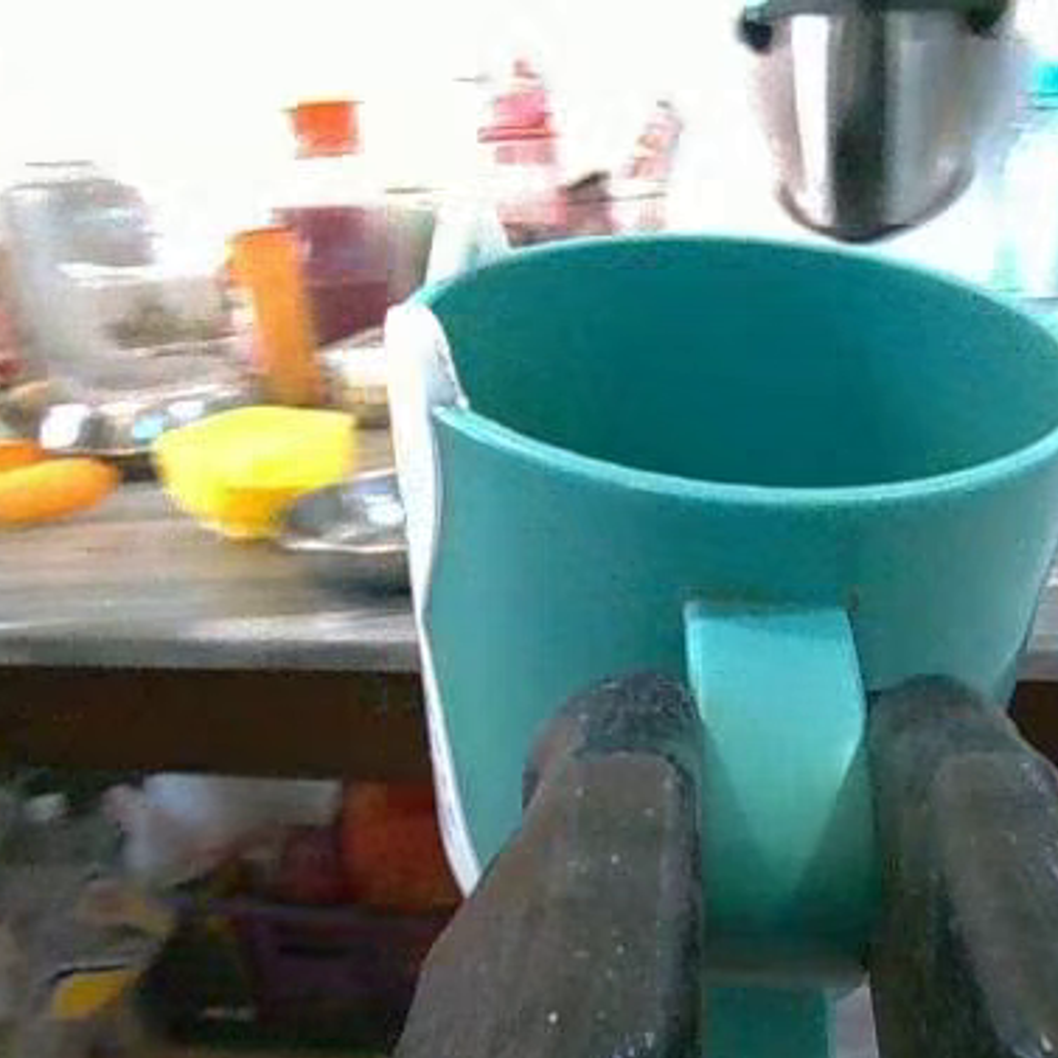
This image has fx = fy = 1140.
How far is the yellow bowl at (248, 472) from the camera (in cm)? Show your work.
Actual span ≈ 10.0 cm
Endpoints: (161, 472), (349, 472)
Apparent span = 349 - 161 = 188 px
Depth = focal length * actual span / apparent span = 1140 * 10.0 / 188 = 60.6 cm
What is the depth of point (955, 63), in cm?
80.2
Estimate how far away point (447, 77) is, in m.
1.045
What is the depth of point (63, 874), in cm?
115.0
